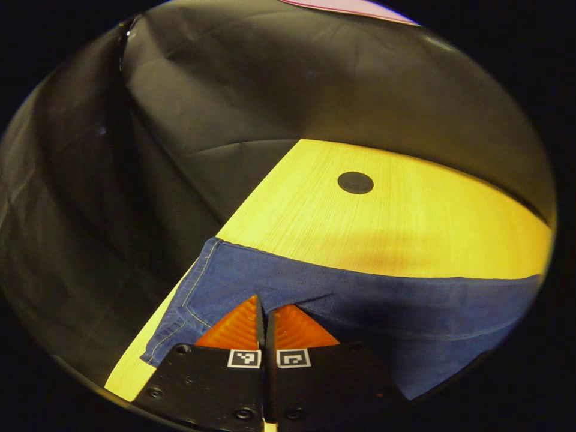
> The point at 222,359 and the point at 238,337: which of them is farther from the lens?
the point at 238,337
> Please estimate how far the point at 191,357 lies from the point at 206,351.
0.8 cm
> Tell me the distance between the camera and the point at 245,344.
7.1 cm
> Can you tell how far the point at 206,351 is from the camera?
5.5 cm
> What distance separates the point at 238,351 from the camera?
6.0 cm
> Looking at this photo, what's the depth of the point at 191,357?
4.9 cm
